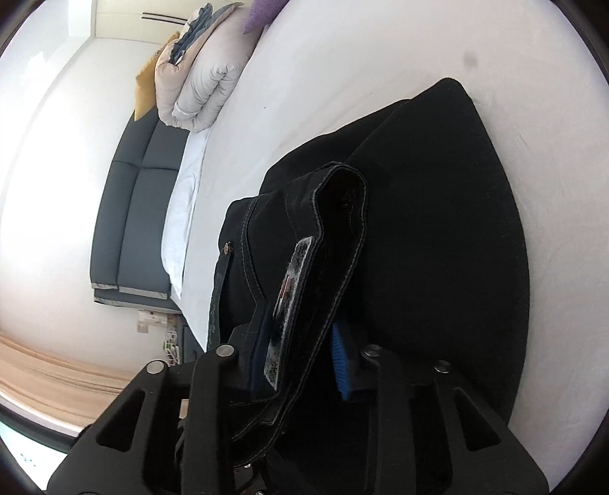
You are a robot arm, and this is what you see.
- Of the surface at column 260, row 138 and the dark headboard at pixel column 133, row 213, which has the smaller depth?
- The surface at column 260, row 138 is closest.
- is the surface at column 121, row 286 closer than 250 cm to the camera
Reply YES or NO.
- YES
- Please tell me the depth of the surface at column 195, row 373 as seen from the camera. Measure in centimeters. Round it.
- Depth: 6 cm.
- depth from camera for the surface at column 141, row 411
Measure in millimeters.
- It's 46 mm away.
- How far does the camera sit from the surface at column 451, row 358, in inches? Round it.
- 3 in.
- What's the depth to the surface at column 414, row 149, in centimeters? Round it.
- The camera is 9 cm from the surface at column 414, row 149.
